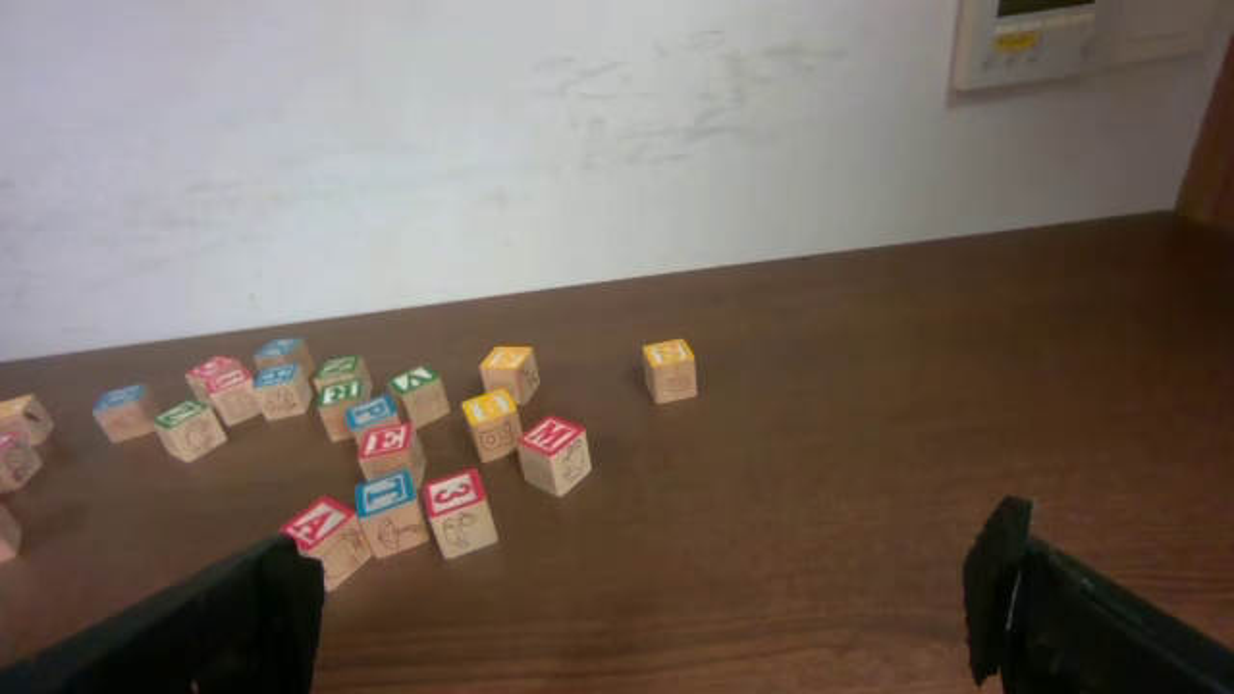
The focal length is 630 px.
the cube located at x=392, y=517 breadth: 3.0 centimetres
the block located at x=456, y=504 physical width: 3.0 centimetres
